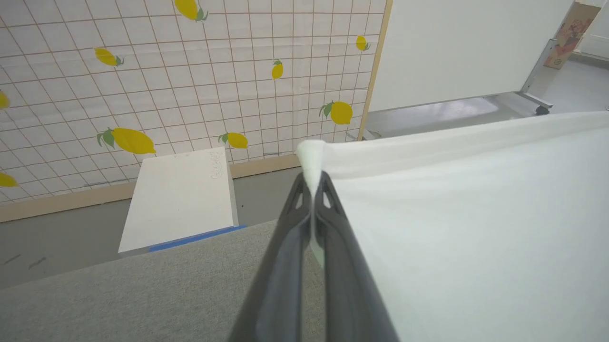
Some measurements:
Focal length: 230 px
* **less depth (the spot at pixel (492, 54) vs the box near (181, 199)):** box near (181, 199)
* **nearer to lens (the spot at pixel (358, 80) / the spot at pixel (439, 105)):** spot at pixel (358, 80)
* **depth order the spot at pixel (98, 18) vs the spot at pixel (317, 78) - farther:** spot at pixel (317, 78)
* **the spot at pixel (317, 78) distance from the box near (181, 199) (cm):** 47.3
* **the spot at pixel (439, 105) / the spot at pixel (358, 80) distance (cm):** 82.4
